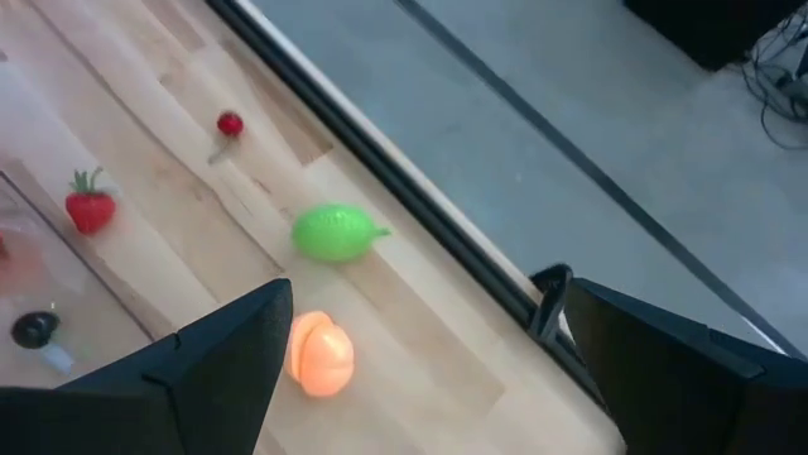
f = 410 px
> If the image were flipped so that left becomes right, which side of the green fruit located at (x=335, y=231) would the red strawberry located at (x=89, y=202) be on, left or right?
Right.
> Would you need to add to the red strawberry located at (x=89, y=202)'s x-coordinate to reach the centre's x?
Yes.
